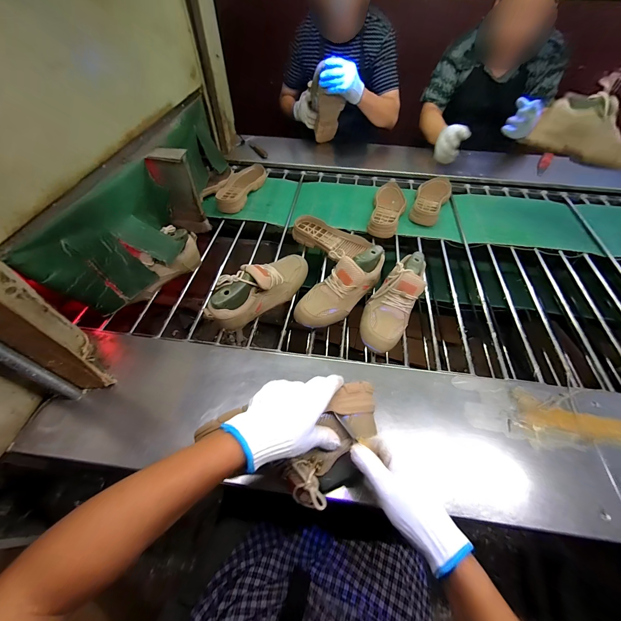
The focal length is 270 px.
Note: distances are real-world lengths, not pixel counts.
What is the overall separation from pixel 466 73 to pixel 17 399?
5.517ft

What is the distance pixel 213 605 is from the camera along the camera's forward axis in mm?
421

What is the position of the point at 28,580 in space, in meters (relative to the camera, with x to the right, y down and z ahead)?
(-0.234, 0.224, 0.226)

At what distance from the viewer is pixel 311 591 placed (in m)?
0.452

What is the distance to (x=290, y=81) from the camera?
3.970 ft

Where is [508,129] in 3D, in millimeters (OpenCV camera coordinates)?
(687, -626, 945)

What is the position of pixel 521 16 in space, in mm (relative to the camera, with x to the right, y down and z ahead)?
(728, -1018, 942)

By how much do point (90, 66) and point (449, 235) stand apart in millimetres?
943

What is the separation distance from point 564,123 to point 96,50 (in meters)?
1.151

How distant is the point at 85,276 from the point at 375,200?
84.2 cm

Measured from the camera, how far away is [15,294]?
40.0 centimetres

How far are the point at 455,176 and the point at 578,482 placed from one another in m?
0.968

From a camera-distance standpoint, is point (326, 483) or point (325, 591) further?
point (325, 591)

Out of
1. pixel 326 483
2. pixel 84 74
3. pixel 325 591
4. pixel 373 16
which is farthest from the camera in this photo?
pixel 373 16

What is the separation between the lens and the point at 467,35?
1.030 meters

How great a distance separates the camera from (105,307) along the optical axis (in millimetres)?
602

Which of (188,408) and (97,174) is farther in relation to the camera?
(97,174)

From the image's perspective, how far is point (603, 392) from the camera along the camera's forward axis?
51.6cm

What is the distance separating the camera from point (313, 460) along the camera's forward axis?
394 mm

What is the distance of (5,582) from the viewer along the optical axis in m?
0.224

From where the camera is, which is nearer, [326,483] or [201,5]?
[326,483]

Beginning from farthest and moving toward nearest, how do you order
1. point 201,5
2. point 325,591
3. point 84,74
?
point 201,5
point 84,74
point 325,591

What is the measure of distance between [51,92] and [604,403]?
113.3cm
